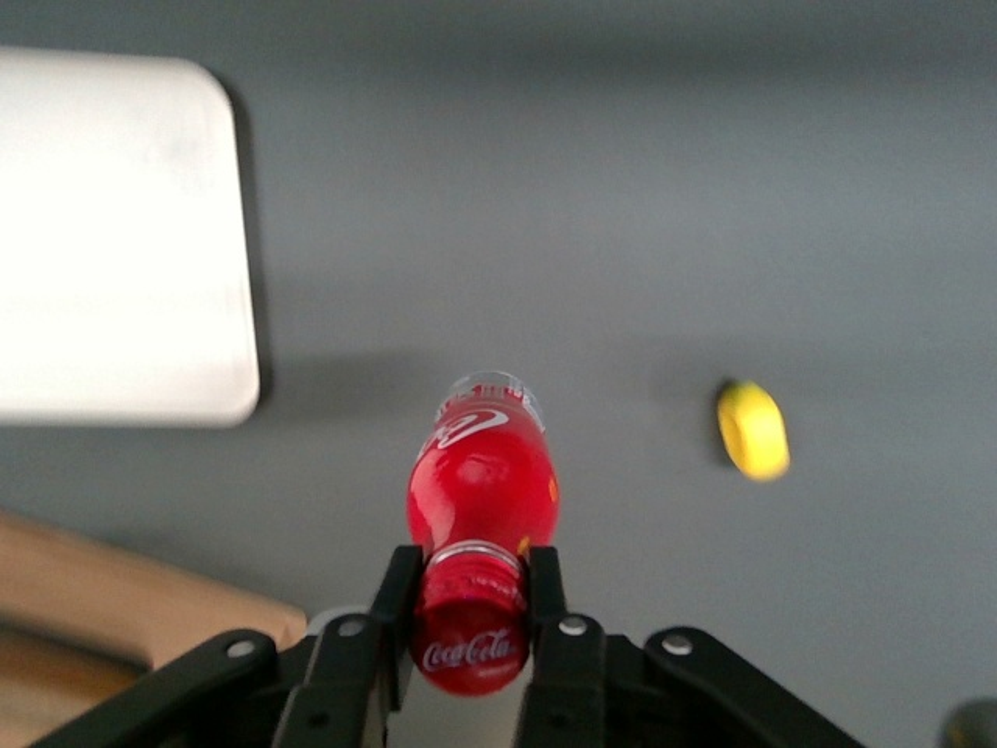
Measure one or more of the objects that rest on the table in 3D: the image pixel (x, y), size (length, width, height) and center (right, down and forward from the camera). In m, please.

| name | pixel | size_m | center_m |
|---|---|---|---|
| yellow object | [753, 432] | [0.078, 0.046, 0.050] | [0.211, 0.045, 0.506] |

